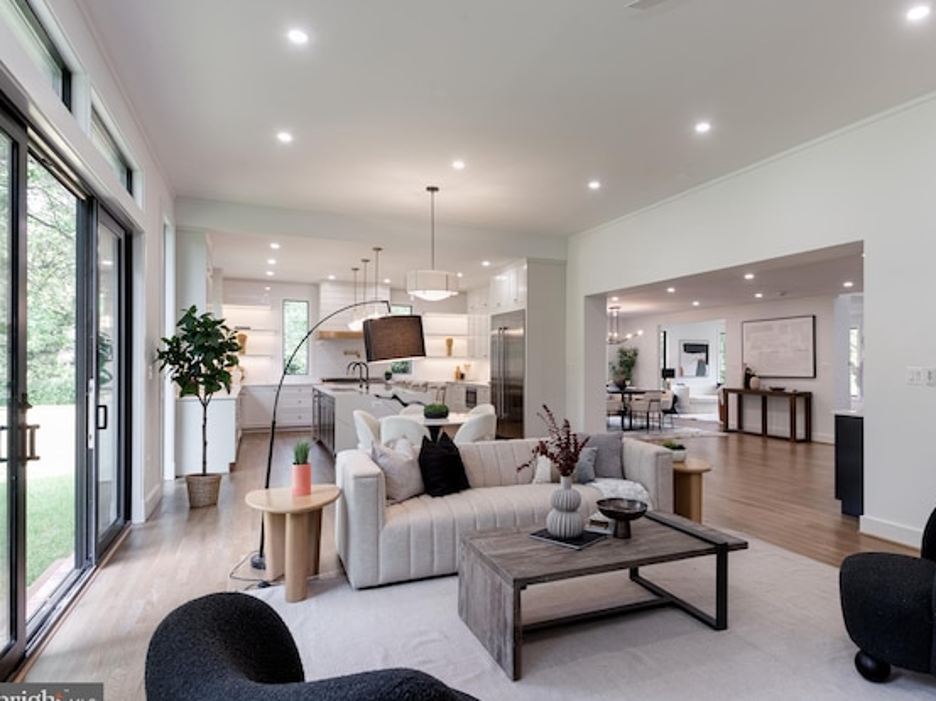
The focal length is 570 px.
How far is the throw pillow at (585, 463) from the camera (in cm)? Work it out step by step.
Opposite edges: (586, 447), (584, 484)
Real size ≈ 27.6 cm
Size in the image = sqrt((586 - 584)^2 + (484 - 447)^2) = 37 px
Distance = focal length * real size / size in the image = 570 * 27.6 / 37 = 425.2 cm
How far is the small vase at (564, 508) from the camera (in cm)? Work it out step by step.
Opposite edges: (565, 476), (565, 539)
Real size ≈ 31.9 cm
Size in the image = 539 - 476 = 63 px
Distance = focal length * real size / size in the image = 570 * 31.9 / 63 = 288.6 cm
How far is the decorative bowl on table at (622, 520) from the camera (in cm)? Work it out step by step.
Opposite edges: (597, 507), (647, 507)
Real size ≈ 26.1 cm
Size in the image = 647 - 597 = 50 px
Distance = focal length * real size / size in the image = 570 * 26.1 / 50 = 297.5 cm
